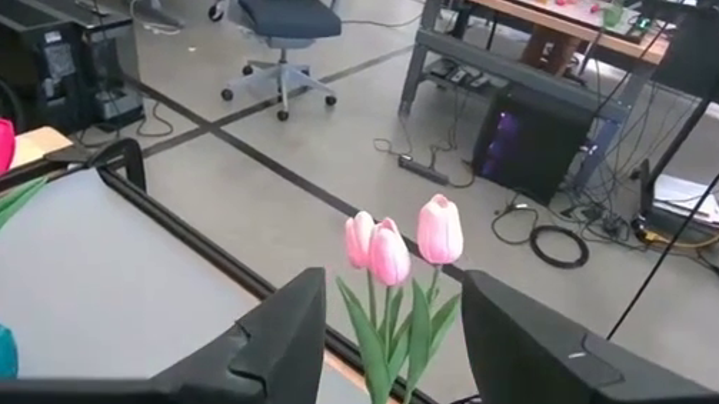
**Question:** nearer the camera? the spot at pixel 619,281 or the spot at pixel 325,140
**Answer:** Closer: the spot at pixel 619,281

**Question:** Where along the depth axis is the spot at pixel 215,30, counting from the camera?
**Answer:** 3.55 m from the camera.

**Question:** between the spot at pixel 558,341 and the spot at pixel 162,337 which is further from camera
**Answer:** Farther: the spot at pixel 162,337

